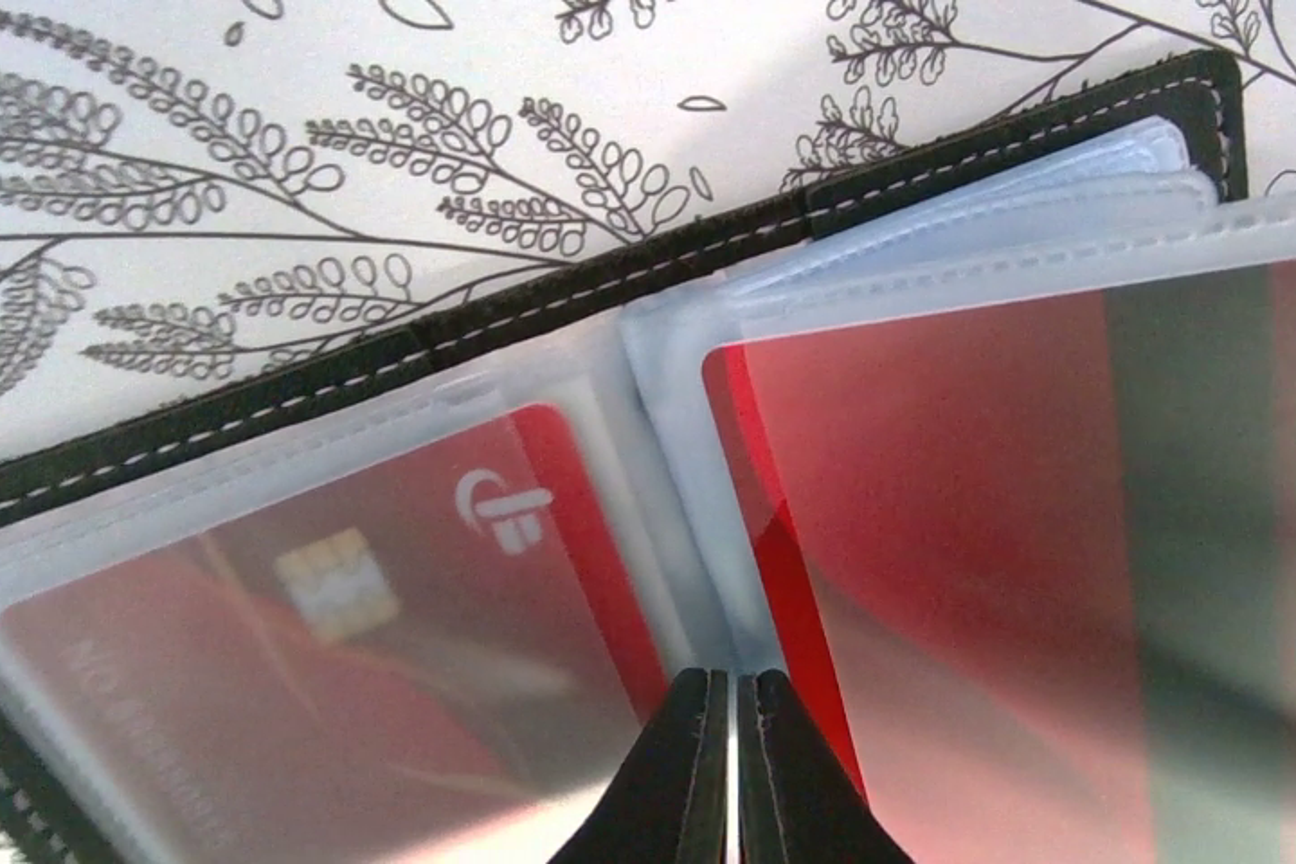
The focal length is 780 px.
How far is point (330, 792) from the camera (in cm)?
8.3
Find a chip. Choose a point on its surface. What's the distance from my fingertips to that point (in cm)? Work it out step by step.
Where the fingertips would meet: pixel (736, 711), depth ≈ 9.5 cm
Chip: pixel (351, 611), depth ≈ 7.9 cm
Forward = object depth − fingertip depth = 7.9 − 9.5 = -1.6 cm
Right of the fingertips ≈ -4.0 cm
Down from the fingertips ≈ -1.6 cm
Total distance = √(forward² + right² + down²) = √((-1.6)² + (-4.0)² + (-1.6)²) = 4.6 cm
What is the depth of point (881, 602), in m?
0.087
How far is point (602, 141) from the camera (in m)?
0.081
